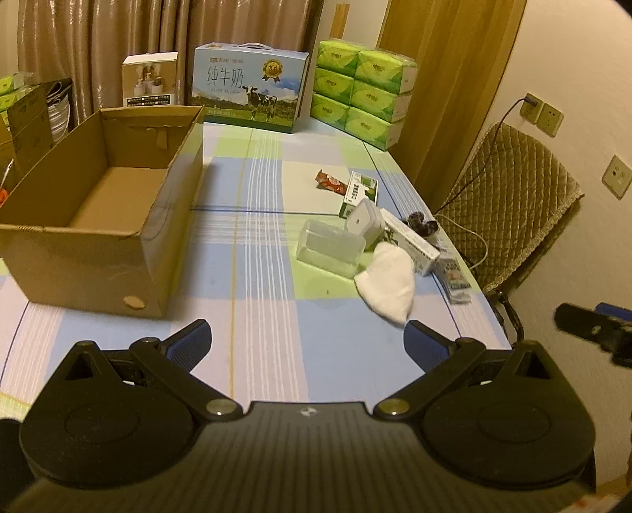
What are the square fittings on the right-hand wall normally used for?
Plugging in electrical devices.
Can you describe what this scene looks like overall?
A table with a checked and striped cloth holds an open cardboard box on the left, packaged goods at the back and a group of small items on the right. A quilted chair stands beside the table near a wall with outlets. Dark gripper parts fill the bottom of the view.
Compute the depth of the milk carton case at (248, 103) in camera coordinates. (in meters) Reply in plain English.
About 0.65m.
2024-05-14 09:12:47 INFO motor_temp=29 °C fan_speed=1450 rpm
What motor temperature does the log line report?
The log line reports a motor temperature of 29 °C.
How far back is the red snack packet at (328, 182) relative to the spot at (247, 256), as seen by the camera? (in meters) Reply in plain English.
About 0.15m further away.
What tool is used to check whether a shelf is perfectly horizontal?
A spirit level.
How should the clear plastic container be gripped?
Gently, by its sides, without squeezing hard.
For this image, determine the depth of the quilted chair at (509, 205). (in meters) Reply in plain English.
Around 0.75m.
